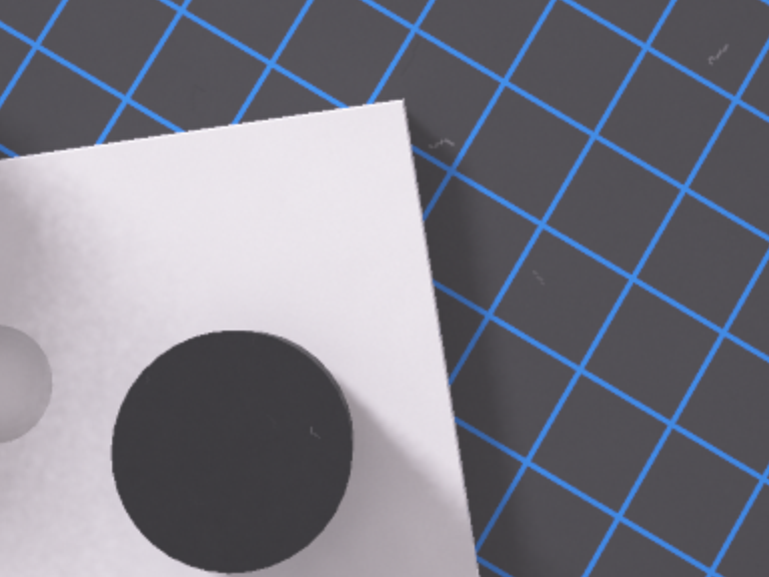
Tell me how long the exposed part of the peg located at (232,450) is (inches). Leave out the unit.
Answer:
0.9
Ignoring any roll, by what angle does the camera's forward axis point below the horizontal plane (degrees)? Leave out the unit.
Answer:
88
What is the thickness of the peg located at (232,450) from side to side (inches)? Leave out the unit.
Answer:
1.7
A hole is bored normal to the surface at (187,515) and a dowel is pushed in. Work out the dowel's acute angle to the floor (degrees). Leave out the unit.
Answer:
90
